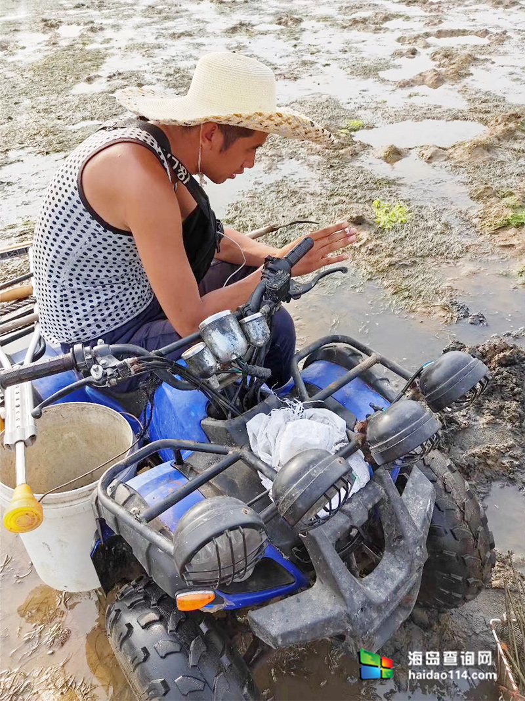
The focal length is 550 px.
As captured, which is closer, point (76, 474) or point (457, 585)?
point (457, 585)

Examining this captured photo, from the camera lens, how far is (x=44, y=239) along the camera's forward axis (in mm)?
2191

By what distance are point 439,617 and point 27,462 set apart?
1830mm

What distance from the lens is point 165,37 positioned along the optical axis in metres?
11.4

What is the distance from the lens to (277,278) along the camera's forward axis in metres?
1.82

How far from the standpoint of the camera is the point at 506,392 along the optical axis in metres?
3.11

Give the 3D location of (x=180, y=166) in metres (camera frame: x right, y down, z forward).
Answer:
(-0.32, -0.72, 2.15)

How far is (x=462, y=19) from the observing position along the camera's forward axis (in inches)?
408

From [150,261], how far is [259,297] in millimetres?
459

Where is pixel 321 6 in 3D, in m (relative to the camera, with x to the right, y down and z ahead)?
(1.35, -7.89, 12.59)

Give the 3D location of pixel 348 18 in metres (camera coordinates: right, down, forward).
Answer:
(1.77, -6.85, 11.32)

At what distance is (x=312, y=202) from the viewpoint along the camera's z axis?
5.19 m

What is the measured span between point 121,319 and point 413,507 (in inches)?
55.4

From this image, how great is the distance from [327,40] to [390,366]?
986cm

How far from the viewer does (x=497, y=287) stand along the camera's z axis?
4047 mm

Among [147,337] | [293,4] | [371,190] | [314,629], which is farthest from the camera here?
[293,4]

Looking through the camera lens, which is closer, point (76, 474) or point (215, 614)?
point (215, 614)

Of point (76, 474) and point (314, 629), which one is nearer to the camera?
point (314, 629)

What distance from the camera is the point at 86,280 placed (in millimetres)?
2252

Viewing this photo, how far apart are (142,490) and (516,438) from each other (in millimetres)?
2072

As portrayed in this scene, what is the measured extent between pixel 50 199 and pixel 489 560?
216 centimetres

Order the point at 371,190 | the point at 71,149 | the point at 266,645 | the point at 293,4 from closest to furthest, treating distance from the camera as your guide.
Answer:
1. the point at 266,645
2. the point at 371,190
3. the point at 71,149
4. the point at 293,4

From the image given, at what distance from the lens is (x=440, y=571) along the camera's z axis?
2.08 metres
